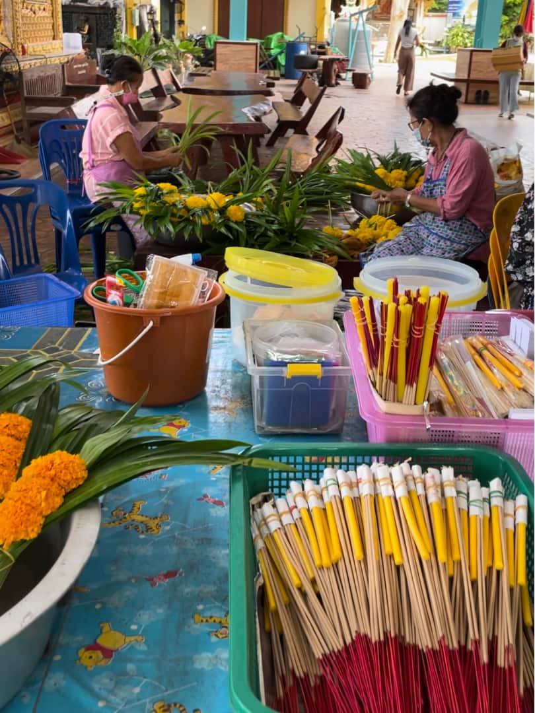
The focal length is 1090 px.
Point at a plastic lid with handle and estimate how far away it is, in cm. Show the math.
Position in the image: (279, 267)
Edge pixels: (224, 257), (336, 278)
Apparent size = √((336 - 224)² + (278 - 257)²) = 114 px
True size ≈ 26.9 cm
Distance = focal length × true size / apparent size = 1090 × 26.9 / 114 = 257.2 cm
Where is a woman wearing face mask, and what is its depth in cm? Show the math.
Position in the image: (118, 137)
Edge pixels: (115, 58), (137, 243)
Apparent size = √((137 - 115)² + (243 - 58)²) = 186 px
True size ≈ 84.6 cm
Distance = focal length × true size / apparent size = 1090 × 84.6 / 186 = 495.8 cm
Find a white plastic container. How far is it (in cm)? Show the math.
Position in the image: (424, 275)
Edge pixels: (361, 271), (485, 286)
Apparent size = √((485 - 361)² + (286 - 271)²) = 125 px
True size ≈ 32.8 cm
Distance = focal length × true size / apparent size = 1090 × 32.8 / 125 = 286.0 cm
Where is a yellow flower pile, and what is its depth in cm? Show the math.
Position in the image: (190, 204)
Edge pixels: (133, 201), (260, 208)
Apparent size = √((260 - 133)² + (208 - 201)²) = 127 px
True size ≈ 44.4 cm
Distance = focal length × true size / apparent size = 1090 × 44.4 / 127 = 381.1 cm
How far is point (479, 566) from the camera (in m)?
1.869
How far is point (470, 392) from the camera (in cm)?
224.6
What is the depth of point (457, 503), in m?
1.935
